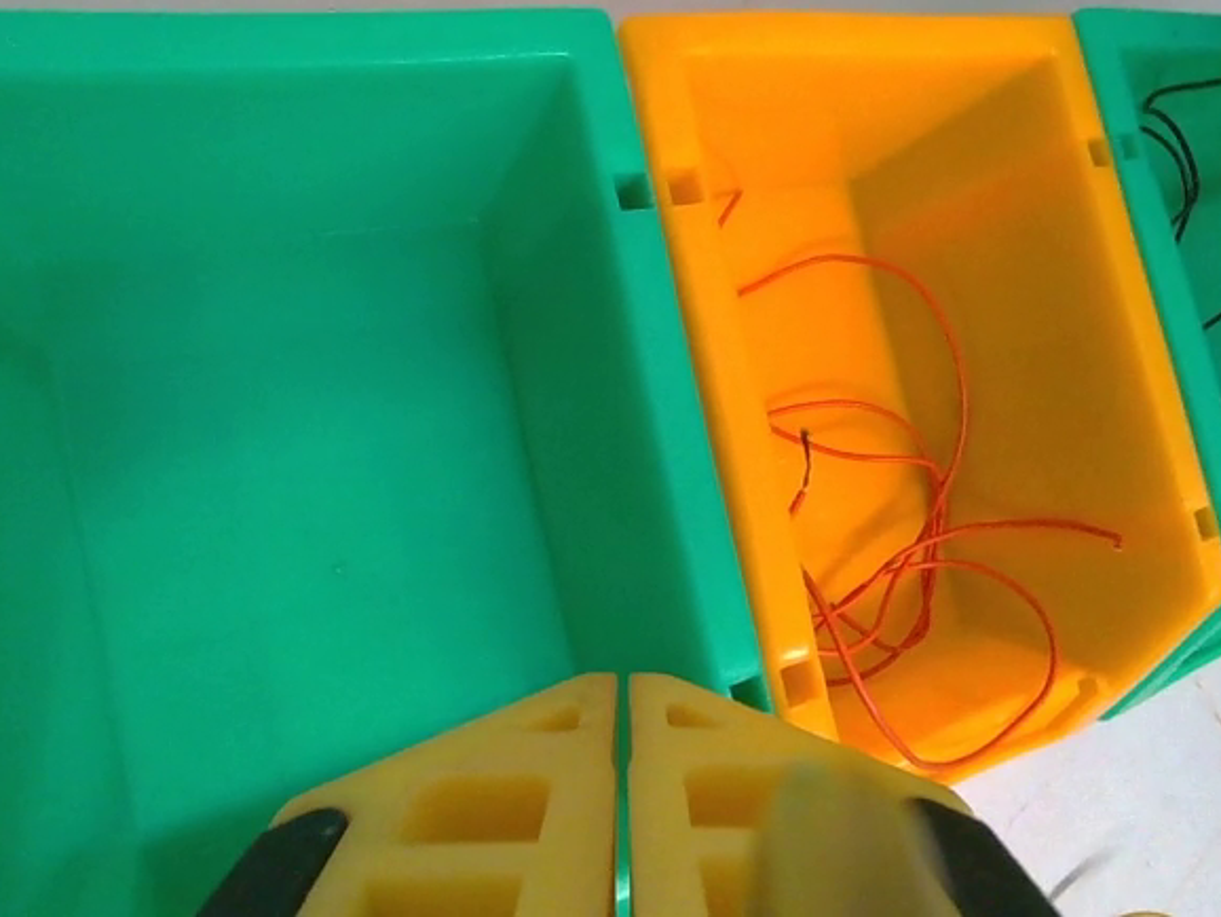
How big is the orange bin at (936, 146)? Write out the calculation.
True size ~ 17.6 cm
Edge pixels: (859, 18), (1026, 749)
Size in pixels = sqrt((1026 - 859)**2 + (749 - 18)**2) = 750 px
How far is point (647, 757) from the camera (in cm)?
7.1
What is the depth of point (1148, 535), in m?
0.19
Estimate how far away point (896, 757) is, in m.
0.18
